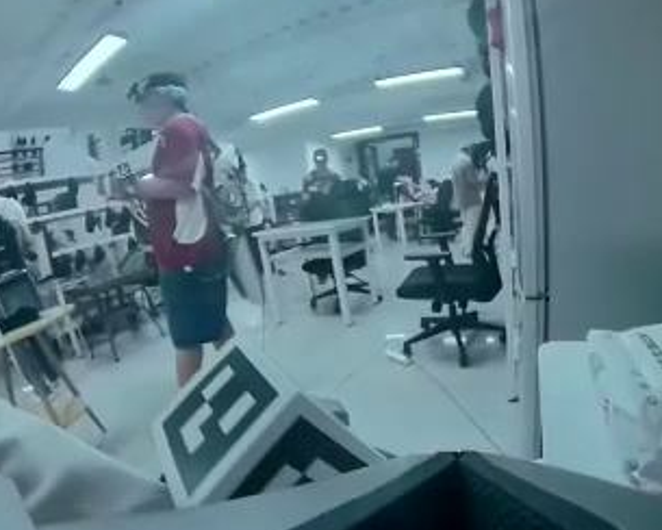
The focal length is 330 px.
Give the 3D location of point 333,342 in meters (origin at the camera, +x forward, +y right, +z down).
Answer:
(2.286, 0.001, 0.524)

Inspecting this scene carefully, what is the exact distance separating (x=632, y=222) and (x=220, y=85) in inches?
181.30

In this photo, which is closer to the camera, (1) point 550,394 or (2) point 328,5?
(1) point 550,394

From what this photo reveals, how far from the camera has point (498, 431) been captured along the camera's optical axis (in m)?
1.07

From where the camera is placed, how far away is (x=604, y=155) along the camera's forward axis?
1.562 ft

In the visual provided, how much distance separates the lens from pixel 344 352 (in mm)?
2094

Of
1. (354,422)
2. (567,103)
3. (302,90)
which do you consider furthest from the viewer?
(302,90)

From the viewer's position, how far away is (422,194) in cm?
376.4

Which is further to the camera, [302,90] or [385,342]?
[302,90]

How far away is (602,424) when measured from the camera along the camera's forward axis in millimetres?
178

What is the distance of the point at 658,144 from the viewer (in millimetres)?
410

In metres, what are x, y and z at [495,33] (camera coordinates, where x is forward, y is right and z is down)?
(0.730, 0.392, -0.659)

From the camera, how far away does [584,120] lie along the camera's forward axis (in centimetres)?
48.4

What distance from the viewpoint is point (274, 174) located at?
13.813 feet

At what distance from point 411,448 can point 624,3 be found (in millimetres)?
1511

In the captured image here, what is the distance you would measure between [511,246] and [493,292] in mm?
627

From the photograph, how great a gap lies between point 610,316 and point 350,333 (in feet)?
6.35

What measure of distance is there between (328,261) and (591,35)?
235.4 cm

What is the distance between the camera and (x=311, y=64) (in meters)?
3.75

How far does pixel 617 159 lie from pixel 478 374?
1.30m

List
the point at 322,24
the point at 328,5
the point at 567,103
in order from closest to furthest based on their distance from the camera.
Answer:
the point at 567,103 < the point at 328,5 < the point at 322,24

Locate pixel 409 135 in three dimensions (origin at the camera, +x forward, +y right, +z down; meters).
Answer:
(3.671, 0.826, -1.521)

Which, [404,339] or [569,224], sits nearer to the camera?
[569,224]
